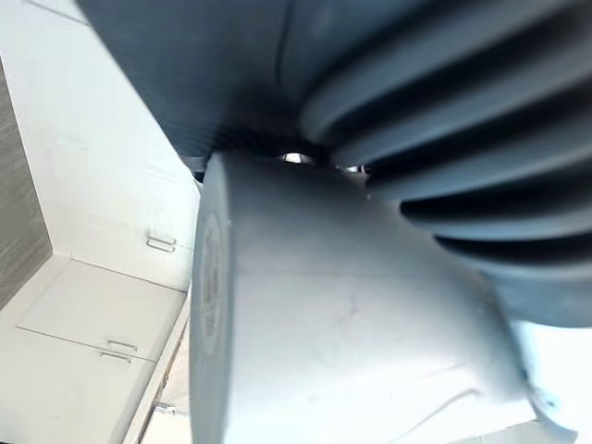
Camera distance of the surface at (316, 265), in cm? 6.3
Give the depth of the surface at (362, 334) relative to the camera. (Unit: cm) 6.3
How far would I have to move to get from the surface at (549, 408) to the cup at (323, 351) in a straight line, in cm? 6.9
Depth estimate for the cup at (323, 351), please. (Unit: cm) 6.0
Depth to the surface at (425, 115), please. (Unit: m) 0.050
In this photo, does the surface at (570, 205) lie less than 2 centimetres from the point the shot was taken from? nope
